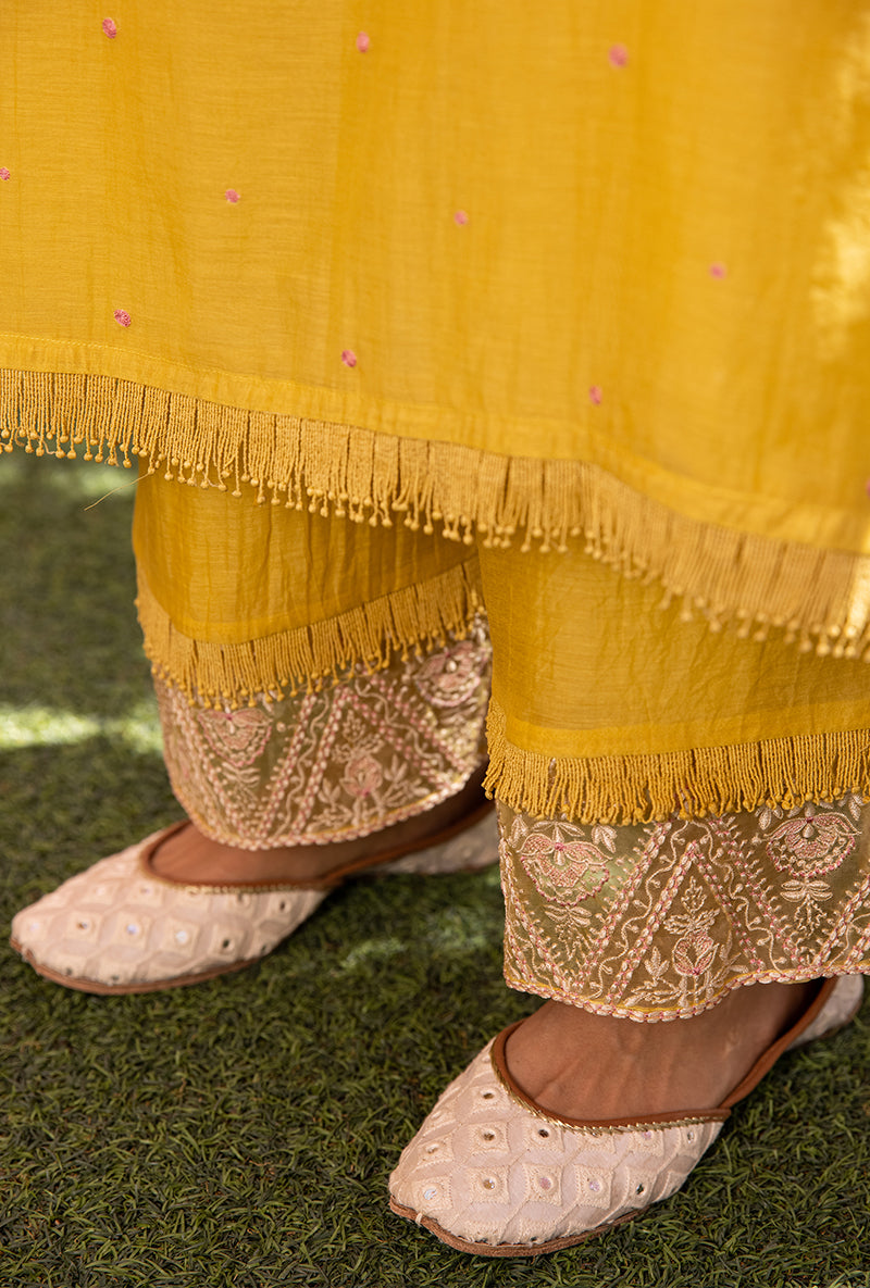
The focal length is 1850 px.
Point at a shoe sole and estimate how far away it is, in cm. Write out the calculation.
Location: (230, 968)
Opposite edges: (52, 980), (496, 853)
Apparent span = sqrt((496 - 52)^2 + (980 - 853)^2) = 462 px
Actual span ≈ 20.5 cm
Depth = focal length * actual span / apparent span = 1850 * 20.5 / 462 = 82.1 cm
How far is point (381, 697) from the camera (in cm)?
73.1
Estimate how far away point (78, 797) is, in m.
0.876
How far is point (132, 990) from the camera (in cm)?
75.3
